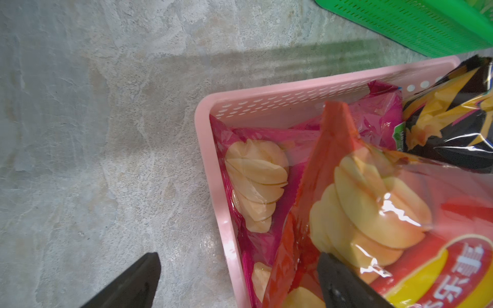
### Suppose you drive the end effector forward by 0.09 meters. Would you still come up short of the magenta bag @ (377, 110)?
yes

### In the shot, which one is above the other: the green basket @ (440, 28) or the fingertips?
the green basket @ (440, 28)

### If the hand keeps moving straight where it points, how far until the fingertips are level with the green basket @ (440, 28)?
22.3 centimeters

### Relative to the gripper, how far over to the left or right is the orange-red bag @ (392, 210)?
right: 6.8 centimeters

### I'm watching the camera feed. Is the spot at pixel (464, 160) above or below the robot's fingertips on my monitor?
above

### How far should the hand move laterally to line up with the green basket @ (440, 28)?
right: 27.3 centimeters

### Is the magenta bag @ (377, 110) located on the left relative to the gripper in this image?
no

